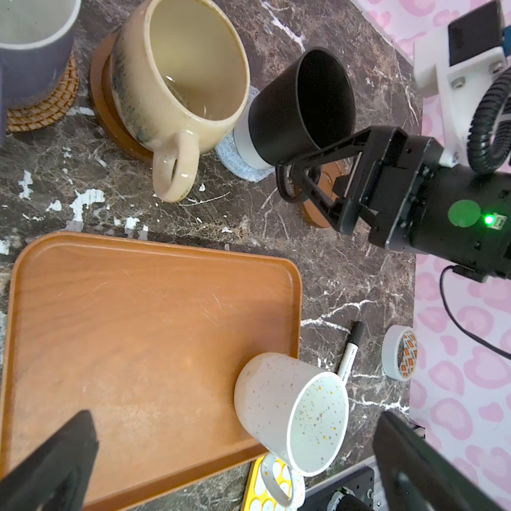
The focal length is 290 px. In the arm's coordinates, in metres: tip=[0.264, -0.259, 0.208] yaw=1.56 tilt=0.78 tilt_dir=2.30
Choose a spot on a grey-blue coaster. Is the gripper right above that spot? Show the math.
Grey-blue coaster: at (233, 157)
Where the gripper would land: (93, 330)
Error right in the image ≈ 0.143 m
Error up in the image ≈ 0.168 m
Image right, in the arm's axes = (cos(yaw), sin(yaw)) = (cos(1.56), sin(1.56)) = (0.011, 1.000)
Image up, in the arm's axes = (-sin(yaw), cos(yaw)) = (-1.000, 0.011)
Move = error right * image right + error up * image up = 0.143 * (0.011, 1.000) + 0.168 * (-1.000, 0.011) = (-0.166, 0.145) m
Target = tip + move = (0.264, -0.259) + (-0.166, 0.145) = (0.098, -0.114) m
Length of the move = sqrt((-0.166)^2 + 0.145^2) = 0.220 m
Lined up (within 0.02 m)? 0.220 >= 0.02, so no
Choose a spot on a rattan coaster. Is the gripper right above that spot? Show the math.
Rattan coaster: at (43, 108)
Where the gripper would land: (93, 330)
Error right in the image ≈ -0.038 m
Error up in the image ≈ 0.167 m
Image right, in the arm's axes = (cos(yaw), sin(yaw)) = (cos(1.56), sin(1.56)) = (0.011, 1.000)
Image up, in the arm's axes = (-sin(yaw), cos(yaw)) = (-1.000, 0.011)
Move = error right * image right + error up * image up = -0.038 * (0.011, 1.000) + 0.167 * (-1.000, 0.011) = (-0.167, -0.036) m
Target = tip + move = (0.264, -0.259) + (-0.167, -0.036) = (0.097, -0.295) m
Length of the move = sqrt((-0.167)^2 + (-0.036)^2) = 0.171 m
Lined up (within 0.02 m)? 0.171 >= 0.02, so no
